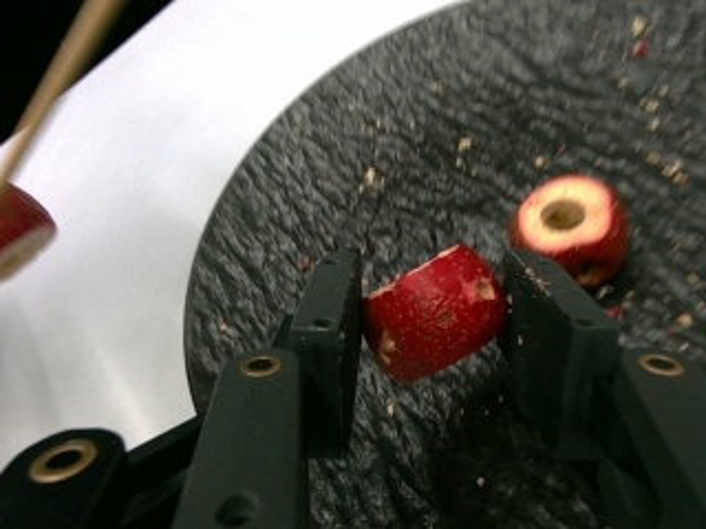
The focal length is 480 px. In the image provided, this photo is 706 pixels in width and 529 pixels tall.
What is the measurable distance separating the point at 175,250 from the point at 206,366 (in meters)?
0.097

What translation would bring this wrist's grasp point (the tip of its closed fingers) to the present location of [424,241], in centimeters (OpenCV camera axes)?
(0.5, -1.6, 4.8)

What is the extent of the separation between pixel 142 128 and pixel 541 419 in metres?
0.322

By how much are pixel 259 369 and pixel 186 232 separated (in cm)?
18.2

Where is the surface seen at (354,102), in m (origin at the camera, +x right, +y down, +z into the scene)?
(0.001, -0.069, 0.205)

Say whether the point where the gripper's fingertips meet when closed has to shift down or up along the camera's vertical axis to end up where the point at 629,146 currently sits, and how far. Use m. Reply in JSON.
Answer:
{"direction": "up", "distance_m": 0.044}

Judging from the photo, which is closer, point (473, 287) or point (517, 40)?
point (473, 287)

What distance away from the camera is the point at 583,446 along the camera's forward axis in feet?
0.242

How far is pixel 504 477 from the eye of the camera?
105 mm

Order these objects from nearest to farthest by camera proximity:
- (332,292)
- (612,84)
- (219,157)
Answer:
(332,292) → (612,84) → (219,157)

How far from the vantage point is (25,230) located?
0.364 feet

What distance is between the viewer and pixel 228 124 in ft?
0.922

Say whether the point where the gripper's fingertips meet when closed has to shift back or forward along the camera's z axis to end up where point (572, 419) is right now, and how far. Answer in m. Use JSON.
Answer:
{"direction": "back", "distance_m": 0.038}

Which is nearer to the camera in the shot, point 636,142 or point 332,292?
point 332,292

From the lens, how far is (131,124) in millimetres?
339

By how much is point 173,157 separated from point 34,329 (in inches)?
4.55

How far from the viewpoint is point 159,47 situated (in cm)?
39.6

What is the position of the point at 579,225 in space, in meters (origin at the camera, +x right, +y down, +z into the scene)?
(0.056, -0.010, 0.114)

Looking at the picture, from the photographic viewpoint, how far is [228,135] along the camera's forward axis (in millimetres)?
274

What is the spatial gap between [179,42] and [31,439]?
0.300 m

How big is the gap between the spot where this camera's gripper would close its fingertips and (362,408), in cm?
4.2

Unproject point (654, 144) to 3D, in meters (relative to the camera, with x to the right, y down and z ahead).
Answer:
(0.089, -0.036, 0.134)

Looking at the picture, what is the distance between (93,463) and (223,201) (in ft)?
0.494

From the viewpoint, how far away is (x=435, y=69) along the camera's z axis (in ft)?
0.633

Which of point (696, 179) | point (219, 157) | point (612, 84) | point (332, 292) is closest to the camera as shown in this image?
point (332, 292)

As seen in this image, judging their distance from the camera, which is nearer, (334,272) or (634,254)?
(334,272)

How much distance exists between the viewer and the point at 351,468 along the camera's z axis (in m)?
0.122
